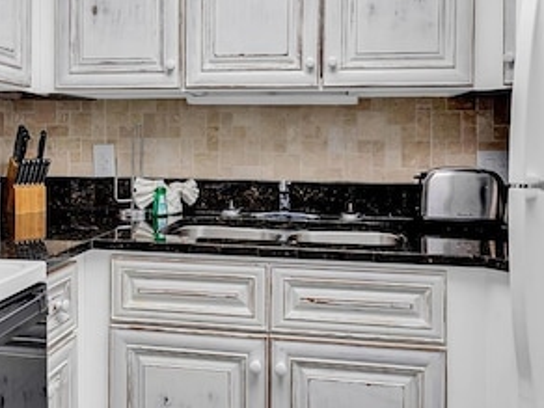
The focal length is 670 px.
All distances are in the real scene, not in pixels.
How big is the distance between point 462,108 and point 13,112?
168 cm

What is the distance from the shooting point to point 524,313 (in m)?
1.55

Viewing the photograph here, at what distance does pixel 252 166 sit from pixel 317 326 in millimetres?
782

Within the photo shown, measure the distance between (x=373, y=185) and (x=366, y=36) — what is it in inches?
22.4

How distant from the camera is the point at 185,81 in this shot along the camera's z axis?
216 centimetres

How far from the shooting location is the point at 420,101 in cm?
242

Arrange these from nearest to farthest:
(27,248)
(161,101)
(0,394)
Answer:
1. (0,394)
2. (27,248)
3. (161,101)

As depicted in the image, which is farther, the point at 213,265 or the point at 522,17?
the point at 213,265

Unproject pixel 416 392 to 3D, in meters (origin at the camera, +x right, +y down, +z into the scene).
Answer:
(0.38, 0.50, 1.90)

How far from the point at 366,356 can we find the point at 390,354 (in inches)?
2.5

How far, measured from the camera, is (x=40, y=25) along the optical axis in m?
2.13

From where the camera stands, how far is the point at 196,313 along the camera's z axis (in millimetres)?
1936

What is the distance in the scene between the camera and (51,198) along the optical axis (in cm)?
256

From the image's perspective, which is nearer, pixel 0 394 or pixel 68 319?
pixel 0 394

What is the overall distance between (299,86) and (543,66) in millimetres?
835

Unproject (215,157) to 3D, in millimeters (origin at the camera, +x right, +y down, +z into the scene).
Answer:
(-216, -175, 2503)

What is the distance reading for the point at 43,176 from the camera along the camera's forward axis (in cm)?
231

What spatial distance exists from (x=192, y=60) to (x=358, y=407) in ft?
3.77

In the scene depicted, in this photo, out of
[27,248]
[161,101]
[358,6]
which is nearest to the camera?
[27,248]

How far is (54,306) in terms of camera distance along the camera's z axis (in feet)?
5.63

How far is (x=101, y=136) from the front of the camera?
2.53 metres

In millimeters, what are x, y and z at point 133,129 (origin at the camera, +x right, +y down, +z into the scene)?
(-534, -286, 2524)
